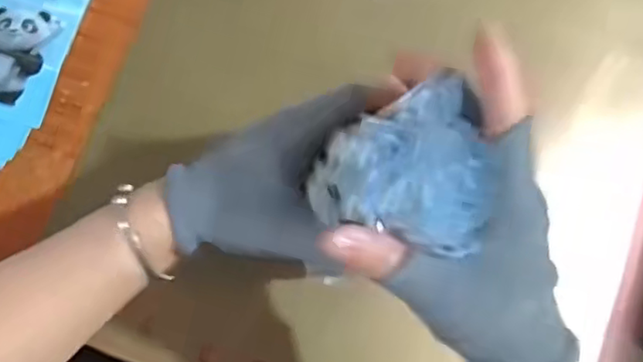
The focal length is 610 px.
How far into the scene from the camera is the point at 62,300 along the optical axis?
1.000 ft

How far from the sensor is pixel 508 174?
29.4cm

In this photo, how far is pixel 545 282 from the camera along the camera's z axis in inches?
12.24

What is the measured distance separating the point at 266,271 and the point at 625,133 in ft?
1.074

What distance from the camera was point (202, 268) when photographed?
1.505 feet

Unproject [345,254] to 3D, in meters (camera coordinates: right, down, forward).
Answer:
(0.008, 0.031, 0.285)

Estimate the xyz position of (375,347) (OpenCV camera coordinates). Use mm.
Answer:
(43, 152, 621)

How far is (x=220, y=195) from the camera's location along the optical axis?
12.91 inches

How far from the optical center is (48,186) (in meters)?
0.466

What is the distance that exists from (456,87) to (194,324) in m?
0.265

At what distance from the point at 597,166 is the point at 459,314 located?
33.2 cm

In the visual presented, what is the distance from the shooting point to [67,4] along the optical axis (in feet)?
1.601

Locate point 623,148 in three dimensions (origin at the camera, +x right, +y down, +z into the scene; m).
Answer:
(0.239, -0.032, 0.569)

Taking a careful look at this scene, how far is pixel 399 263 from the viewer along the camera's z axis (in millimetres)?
288

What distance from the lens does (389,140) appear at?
0.293 metres

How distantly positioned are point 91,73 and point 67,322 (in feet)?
0.854

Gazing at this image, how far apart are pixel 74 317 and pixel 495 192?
0.702 ft

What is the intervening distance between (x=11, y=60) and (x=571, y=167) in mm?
487
